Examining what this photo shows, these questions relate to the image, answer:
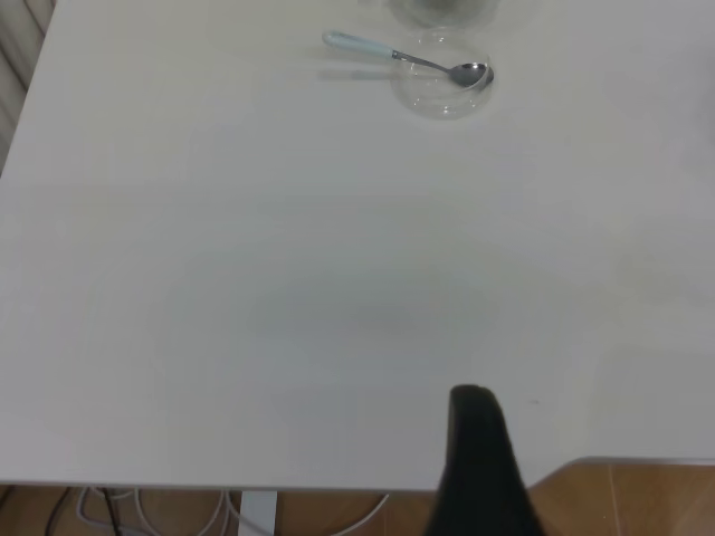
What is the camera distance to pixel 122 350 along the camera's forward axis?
0.48m

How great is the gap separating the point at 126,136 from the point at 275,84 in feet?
0.43

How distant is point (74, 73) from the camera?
59.7 centimetres

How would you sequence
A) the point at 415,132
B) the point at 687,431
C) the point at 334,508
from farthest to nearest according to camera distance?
the point at 334,508 → the point at 415,132 → the point at 687,431

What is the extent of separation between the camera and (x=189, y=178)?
54.7 centimetres

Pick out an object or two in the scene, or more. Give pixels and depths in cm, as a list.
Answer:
- spoon (408, 57): 59.7 cm

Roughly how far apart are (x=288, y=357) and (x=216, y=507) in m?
1.02

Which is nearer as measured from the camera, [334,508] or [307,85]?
[307,85]

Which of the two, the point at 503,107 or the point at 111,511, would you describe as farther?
the point at 111,511

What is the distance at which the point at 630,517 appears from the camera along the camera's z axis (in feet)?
4.16

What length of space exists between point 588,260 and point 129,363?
13.29 inches

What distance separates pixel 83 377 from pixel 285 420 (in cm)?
14.4

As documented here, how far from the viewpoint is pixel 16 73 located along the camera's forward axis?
676mm

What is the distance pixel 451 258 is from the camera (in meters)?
0.51

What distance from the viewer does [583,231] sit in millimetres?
519

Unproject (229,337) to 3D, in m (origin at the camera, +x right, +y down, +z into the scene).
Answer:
(-0.096, 0.044, 0.486)

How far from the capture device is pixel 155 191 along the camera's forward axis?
21.32 inches

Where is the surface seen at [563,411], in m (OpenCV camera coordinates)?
(0.132, 0.090, 0.457)
